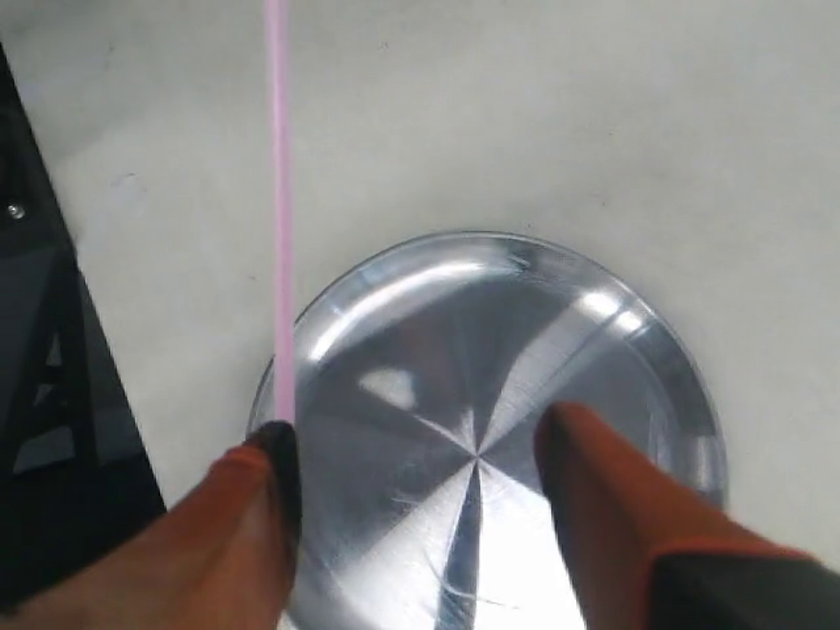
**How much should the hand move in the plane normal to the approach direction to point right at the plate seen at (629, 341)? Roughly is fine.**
12 centimetres to the right; 9 centimetres down

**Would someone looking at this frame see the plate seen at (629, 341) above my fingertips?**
yes

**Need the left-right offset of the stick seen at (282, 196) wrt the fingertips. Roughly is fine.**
9 centimetres to the left

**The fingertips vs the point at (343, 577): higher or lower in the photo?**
higher

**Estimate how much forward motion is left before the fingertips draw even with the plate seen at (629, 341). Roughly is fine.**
24 centimetres

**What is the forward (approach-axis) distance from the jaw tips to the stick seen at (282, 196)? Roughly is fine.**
32 centimetres

